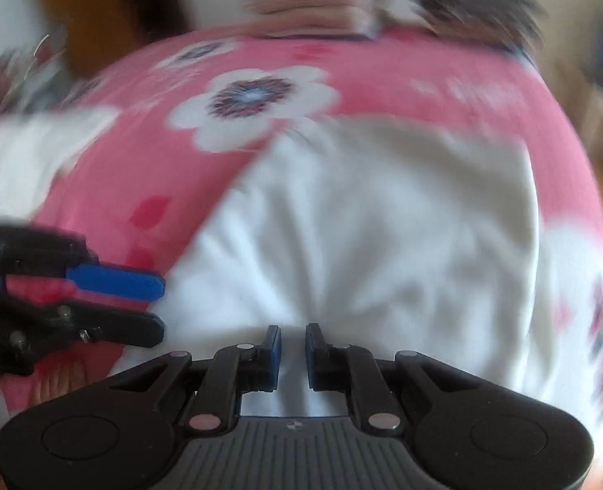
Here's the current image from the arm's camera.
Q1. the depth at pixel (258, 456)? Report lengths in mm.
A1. 46 millimetres

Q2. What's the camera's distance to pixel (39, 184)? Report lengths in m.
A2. 0.326 metres

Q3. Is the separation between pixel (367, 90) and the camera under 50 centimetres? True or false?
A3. true

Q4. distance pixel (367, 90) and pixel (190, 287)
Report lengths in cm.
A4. 34.7 centimetres

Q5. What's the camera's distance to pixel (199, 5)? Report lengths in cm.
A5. 139.8 centimetres

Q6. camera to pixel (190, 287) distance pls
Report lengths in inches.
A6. 6.0 inches

